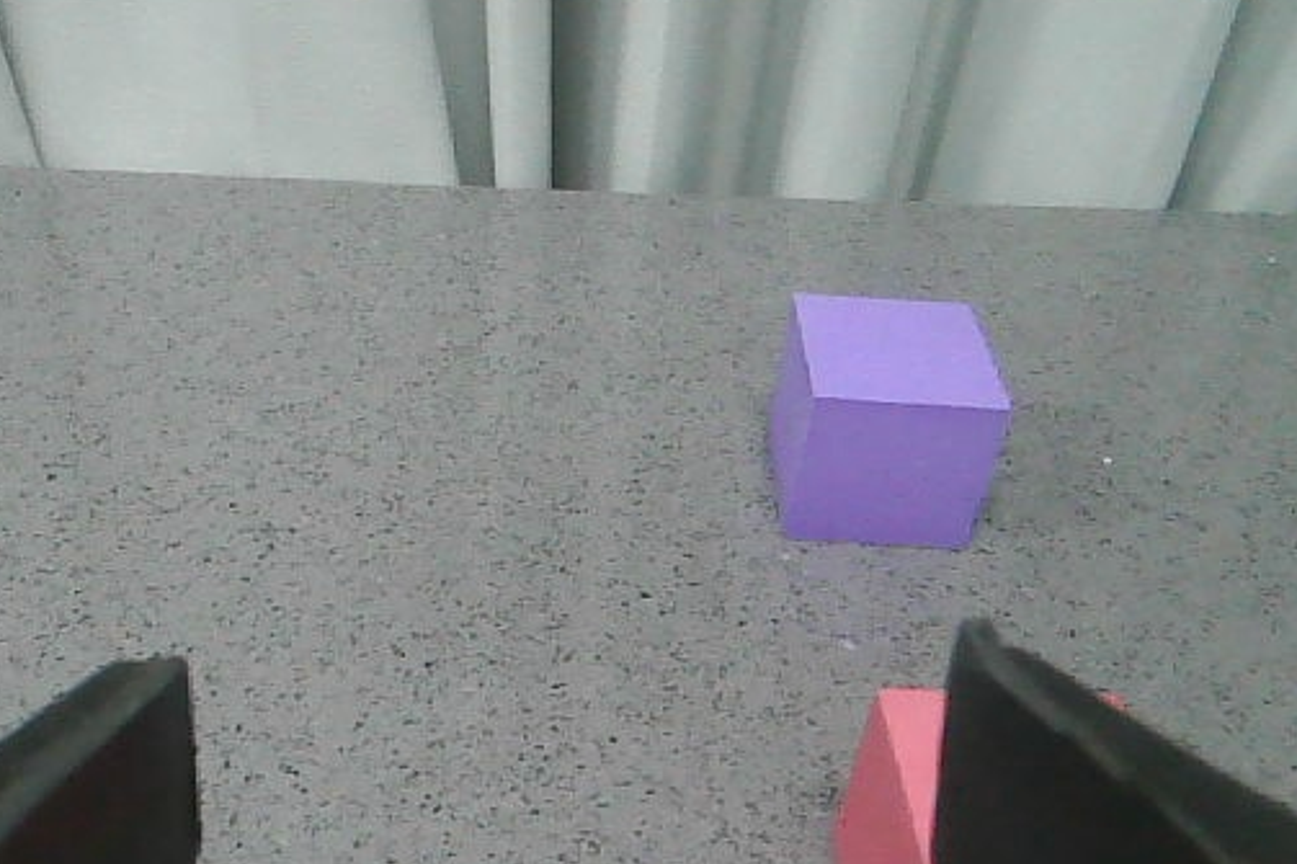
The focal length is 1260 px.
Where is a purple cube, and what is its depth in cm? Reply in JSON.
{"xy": [888, 408], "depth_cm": 38.8}
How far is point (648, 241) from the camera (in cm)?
57.8
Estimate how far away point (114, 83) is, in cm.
58.3
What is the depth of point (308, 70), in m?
0.58
